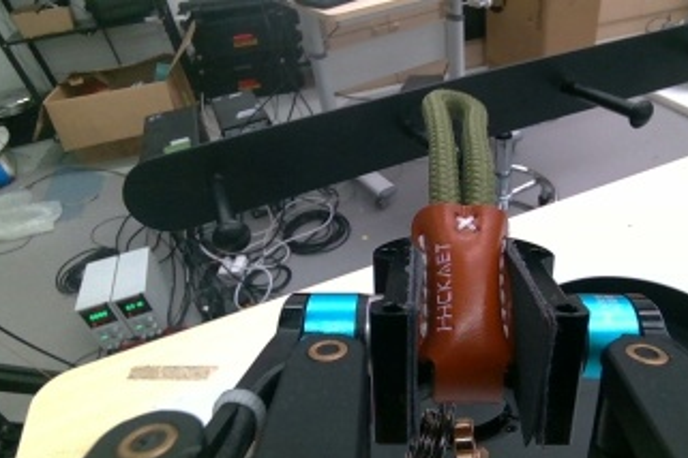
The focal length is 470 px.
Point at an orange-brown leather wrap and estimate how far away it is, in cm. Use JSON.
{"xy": [459, 232], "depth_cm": 10.1}
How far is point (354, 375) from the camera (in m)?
0.064
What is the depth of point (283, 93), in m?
2.566
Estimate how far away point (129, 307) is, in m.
1.139
